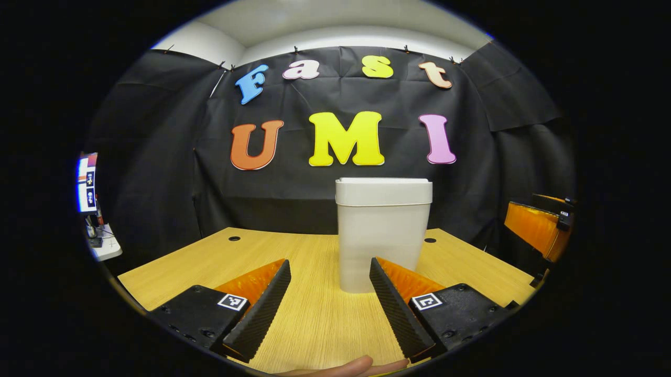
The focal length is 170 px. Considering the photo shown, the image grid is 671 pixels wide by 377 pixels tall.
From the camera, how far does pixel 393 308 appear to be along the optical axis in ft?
0.246

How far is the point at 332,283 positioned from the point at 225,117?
39.34 inches

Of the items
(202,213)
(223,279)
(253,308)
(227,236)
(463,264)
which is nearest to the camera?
(253,308)

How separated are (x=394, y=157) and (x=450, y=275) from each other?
60.2 centimetres

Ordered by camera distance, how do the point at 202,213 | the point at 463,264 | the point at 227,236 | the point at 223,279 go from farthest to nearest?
the point at 202,213 → the point at 227,236 → the point at 463,264 → the point at 223,279

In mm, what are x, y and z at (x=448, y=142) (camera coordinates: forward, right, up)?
(667, 581, 291)

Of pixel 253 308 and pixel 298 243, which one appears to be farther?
pixel 298 243

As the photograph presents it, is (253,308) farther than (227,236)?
No

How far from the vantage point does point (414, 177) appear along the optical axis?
0.721 metres

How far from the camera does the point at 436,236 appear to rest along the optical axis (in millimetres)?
610

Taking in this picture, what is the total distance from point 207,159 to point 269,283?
91.3 centimetres

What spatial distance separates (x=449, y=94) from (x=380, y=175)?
0.713 metres

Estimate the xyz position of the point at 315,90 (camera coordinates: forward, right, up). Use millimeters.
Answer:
(712, -94, 606)

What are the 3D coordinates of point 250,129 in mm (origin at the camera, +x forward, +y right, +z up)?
(714, -422, 369)

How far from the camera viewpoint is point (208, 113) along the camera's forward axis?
2.210 feet

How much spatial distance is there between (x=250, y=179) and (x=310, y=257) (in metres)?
0.499

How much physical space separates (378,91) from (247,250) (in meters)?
1.013

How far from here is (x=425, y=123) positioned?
689 mm

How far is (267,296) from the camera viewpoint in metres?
0.080

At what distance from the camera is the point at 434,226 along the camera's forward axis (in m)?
0.726

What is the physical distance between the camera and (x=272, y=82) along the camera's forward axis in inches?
27.64

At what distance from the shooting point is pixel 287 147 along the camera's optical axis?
729 millimetres

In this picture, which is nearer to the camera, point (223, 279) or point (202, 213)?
point (223, 279)
